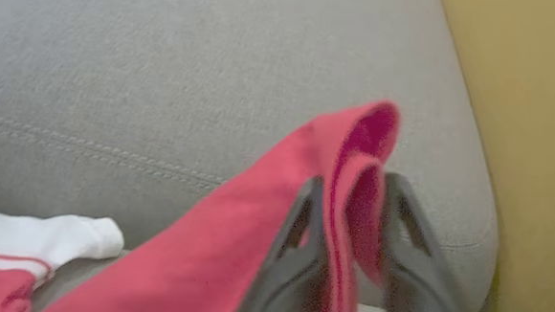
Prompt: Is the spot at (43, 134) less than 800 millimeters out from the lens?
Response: yes

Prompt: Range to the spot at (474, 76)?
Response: 67.0 centimeters

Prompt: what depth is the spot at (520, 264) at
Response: 43.8 centimeters

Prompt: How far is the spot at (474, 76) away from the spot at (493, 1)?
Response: 13.0 centimeters

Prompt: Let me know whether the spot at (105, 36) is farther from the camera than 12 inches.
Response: yes

